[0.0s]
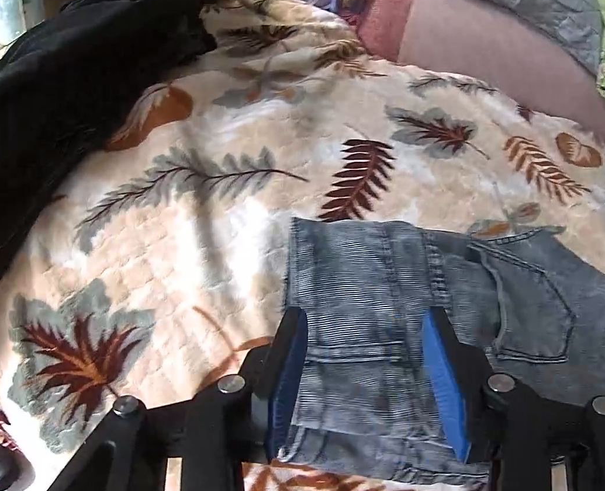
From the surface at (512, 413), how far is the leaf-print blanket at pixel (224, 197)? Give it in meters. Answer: roughly 0.301 m
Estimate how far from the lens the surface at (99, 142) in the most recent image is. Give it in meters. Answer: roughly 0.345 m
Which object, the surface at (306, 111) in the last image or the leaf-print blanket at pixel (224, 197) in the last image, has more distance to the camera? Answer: the surface at (306, 111) in the last image
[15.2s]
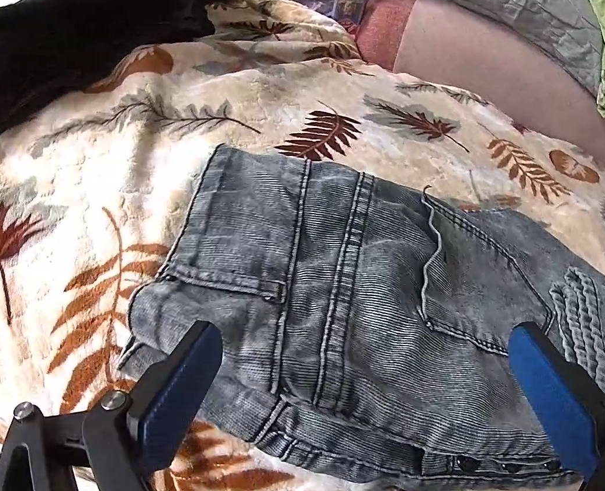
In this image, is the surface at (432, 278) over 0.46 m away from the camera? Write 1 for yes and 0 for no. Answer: 0
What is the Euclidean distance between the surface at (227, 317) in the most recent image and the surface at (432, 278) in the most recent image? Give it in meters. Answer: roughly 0.125 m
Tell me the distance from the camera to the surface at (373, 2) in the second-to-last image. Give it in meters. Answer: roughly 0.578 m
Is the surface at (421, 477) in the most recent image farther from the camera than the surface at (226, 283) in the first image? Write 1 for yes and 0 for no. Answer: 0
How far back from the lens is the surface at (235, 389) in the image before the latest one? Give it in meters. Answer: roughly 0.076 m
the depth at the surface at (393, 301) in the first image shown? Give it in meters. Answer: roughly 0.229 m
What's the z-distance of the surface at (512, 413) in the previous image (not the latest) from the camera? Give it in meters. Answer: roughly 0.060 m
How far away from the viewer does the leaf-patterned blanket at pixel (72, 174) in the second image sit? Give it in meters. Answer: roughly 0.243 m
